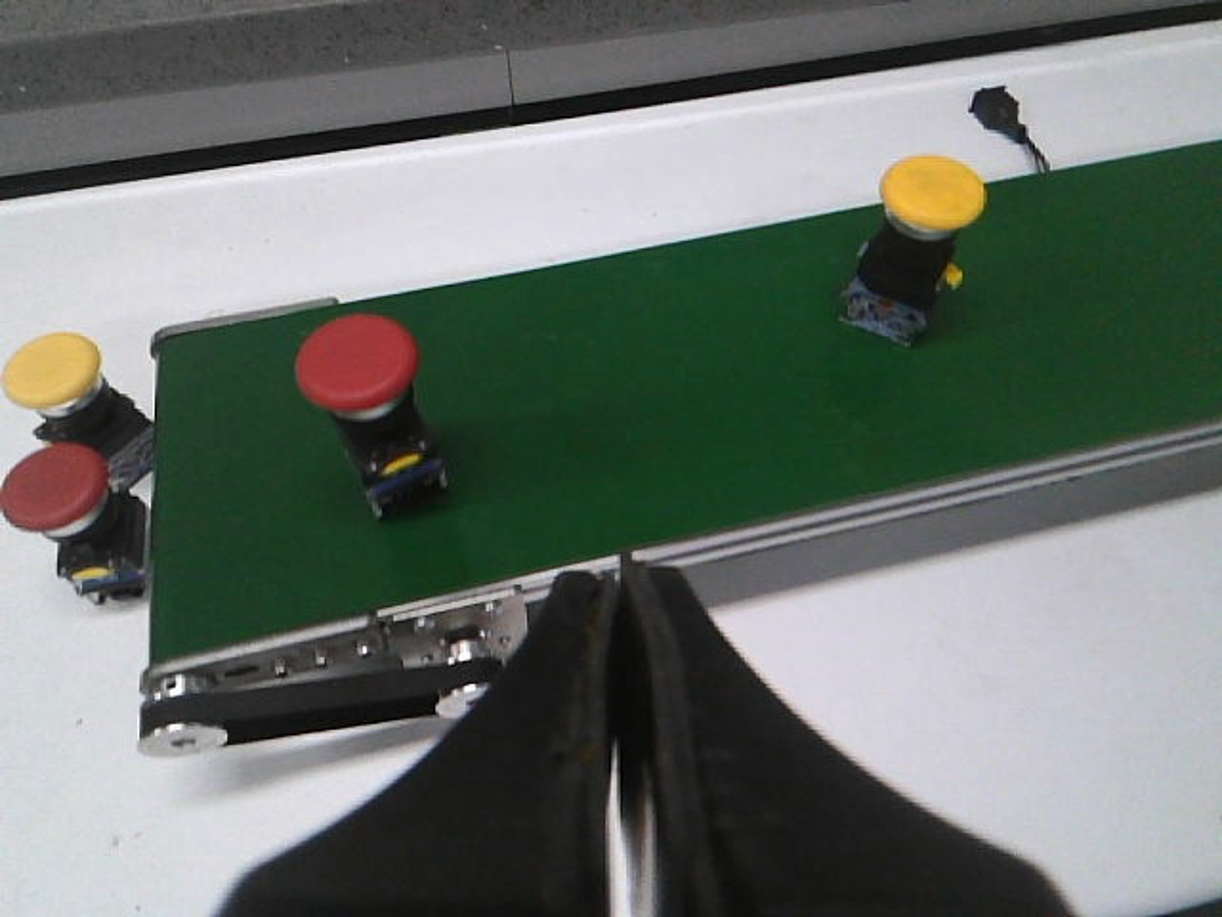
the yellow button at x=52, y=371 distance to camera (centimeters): 38.2
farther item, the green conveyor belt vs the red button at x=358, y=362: green conveyor belt
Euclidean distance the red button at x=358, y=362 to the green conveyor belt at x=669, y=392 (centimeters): 13.7
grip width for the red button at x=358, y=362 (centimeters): 3.7
